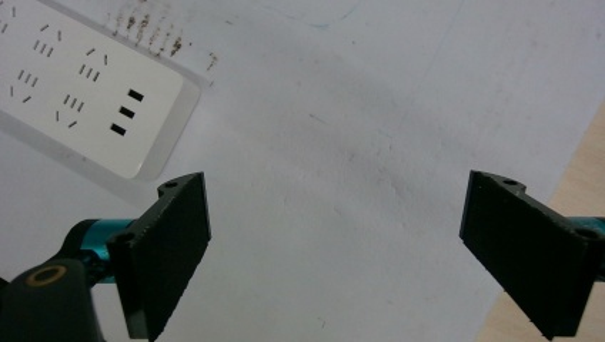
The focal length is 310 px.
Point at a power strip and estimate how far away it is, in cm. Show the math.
Pixel: (92, 91)
Endpoints: (53, 138), (106, 36)
Apparent size = sqrt((106 - 53)^2 + (138 - 36)^2) = 115 px
Physical size ≈ 8.6 cm
Distance = focal length * physical size / apparent size = 310 * 8.6 / 115 = 23.2 cm
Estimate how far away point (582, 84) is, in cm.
22.9
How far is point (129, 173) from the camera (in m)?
0.222
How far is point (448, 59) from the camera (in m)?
0.237
